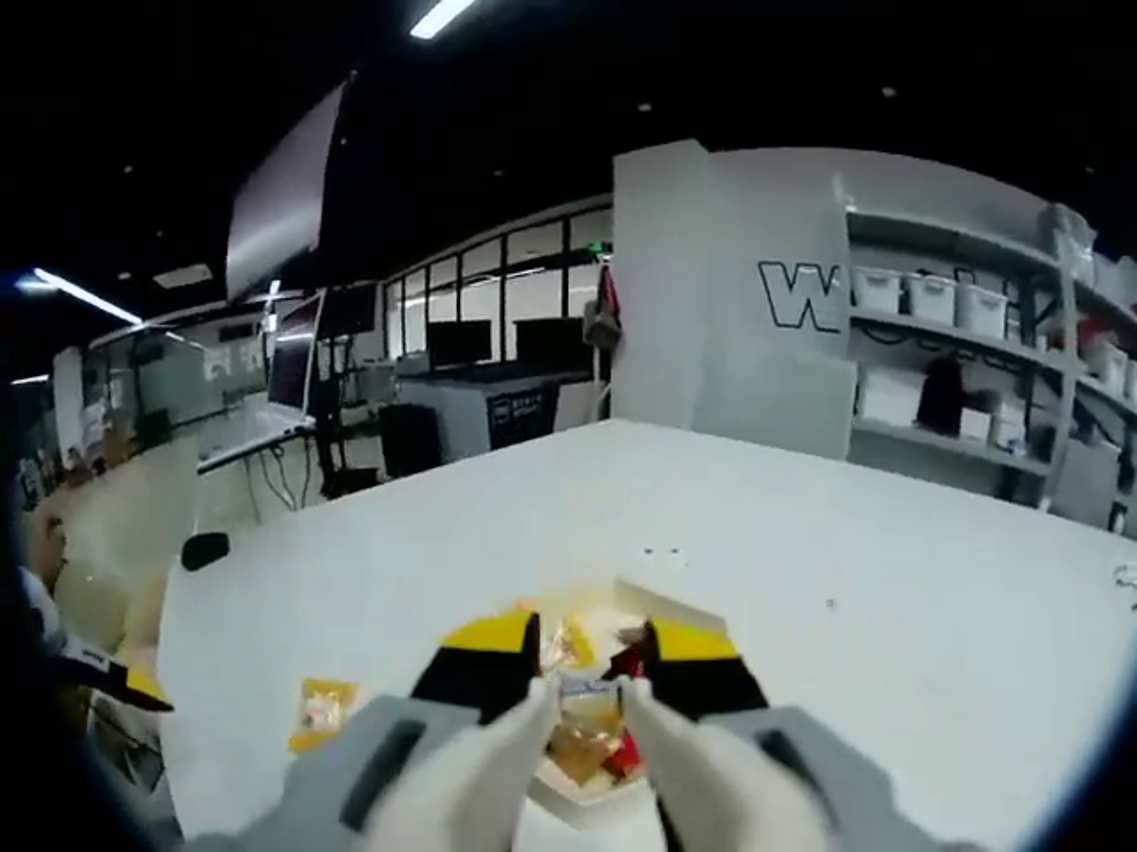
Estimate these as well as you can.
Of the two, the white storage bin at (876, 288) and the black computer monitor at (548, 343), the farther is the black computer monitor.
